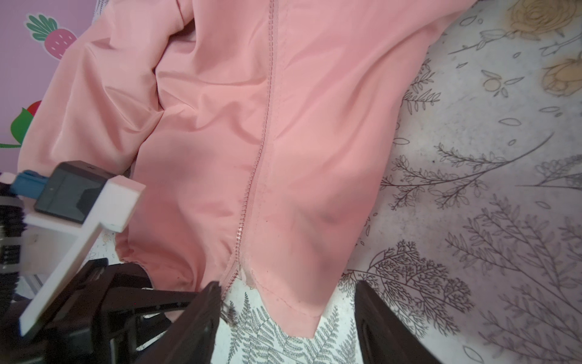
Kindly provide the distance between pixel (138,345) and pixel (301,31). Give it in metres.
0.248 meters
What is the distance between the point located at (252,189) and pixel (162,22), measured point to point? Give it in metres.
0.176 meters
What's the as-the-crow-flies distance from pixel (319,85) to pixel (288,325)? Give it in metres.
0.156 meters
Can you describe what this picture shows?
A black gripper reaches toward a rumpled piece of pink fabric with a seam-like line down it, lying on a pale surface patterned with grey leafy sprigs and flowers.
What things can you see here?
A pink cloth, a pale floral-patterned surface, a bit of fruit-printed material, and parts of a black gripper.
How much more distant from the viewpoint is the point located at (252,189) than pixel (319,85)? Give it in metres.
0.038 meters
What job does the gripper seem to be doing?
It seems to be handling the pink cloth, perhaps to fold or straighten it.
